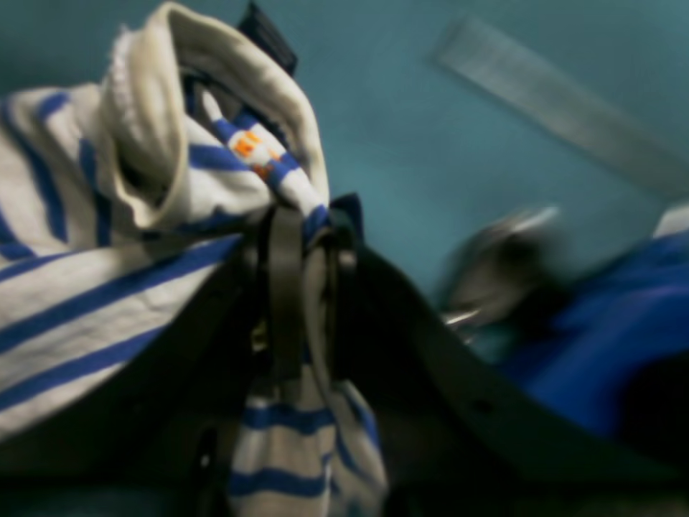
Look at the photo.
Estimate, in the real 3D scene, the distance from point (496, 136) to point (165, 143).
A) 14.6 cm
B) 6.9 cm
Answer:
A
Quick one: depth of point (636, 303)?
A) 10.1 cm
B) 15.6 cm
C) 6.5 cm
Answer:
B
the depth at point (194, 77)?
A) 3.7 cm
B) 6.2 cm
C) 17.2 cm
D) 10.3 cm
Answer:
D
I want to know how far point (496, 136) is from the camera.
A) 9.1 cm
B) 18.3 cm
Answer:
B
Not the pixel distance, the real one: how far is point (636, 303) from point (504, 352)?
A) 8.1 cm
B) 3.3 cm
C) 5.1 cm
Answer:
C
What's the distance from my viewpoint to point (504, 352)?
A) 4.6 cm
B) 9.1 cm
C) 35.3 cm
D) 18.0 cm
Answer:
D
which of point (165, 143) and point (658, 317) does the camera see from farther away
A) point (658, 317)
B) point (165, 143)
Answer:
A
